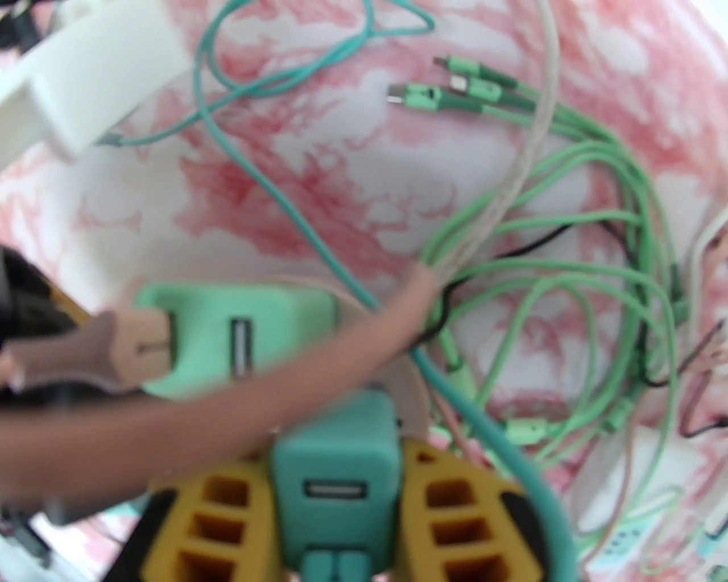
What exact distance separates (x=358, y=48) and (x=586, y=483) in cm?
22.7

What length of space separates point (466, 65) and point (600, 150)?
0.235ft

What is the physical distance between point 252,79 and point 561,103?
140 mm

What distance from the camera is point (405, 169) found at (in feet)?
0.473

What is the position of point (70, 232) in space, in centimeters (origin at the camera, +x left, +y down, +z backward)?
(14.0, -2.3, -15.7)

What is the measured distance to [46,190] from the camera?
0.158 meters

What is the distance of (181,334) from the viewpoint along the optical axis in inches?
3.63

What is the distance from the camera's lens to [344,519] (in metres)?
0.065

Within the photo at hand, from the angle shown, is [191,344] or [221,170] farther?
[221,170]

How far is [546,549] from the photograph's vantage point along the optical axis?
4.1 centimetres

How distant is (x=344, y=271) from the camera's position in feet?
0.472

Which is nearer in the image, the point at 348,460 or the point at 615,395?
the point at 348,460

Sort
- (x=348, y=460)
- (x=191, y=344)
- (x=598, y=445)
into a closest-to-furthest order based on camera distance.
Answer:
1. (x=348, y=460)
2. (x=191, y=344)
3. (x=598, y=445)

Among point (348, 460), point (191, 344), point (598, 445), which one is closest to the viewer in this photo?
point (348, 460)

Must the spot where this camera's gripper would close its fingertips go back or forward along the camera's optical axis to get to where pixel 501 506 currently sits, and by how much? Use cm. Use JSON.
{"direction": "back", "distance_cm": 3.4}

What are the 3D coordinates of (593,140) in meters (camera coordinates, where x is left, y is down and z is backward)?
(-0.114, -0.062, -0.133)

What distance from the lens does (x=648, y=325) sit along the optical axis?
132mm

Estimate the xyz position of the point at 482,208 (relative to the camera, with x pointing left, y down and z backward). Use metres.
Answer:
(-0.055, -0.027, -0.140)

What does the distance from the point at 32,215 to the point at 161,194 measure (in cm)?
10.0

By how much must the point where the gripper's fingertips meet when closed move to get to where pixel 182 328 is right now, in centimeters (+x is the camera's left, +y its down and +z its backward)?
(4.4, -3.5, -0.2)

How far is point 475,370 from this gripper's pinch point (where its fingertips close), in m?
0.077

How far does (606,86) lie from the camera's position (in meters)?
0.133

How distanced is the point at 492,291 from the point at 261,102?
123 mm

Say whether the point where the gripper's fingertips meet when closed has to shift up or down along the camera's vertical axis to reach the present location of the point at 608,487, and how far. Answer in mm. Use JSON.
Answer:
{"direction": "down", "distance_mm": 45}

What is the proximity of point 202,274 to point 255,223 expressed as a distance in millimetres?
31

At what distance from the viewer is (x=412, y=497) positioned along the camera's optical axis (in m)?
0.064

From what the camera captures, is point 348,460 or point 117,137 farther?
point 117,137
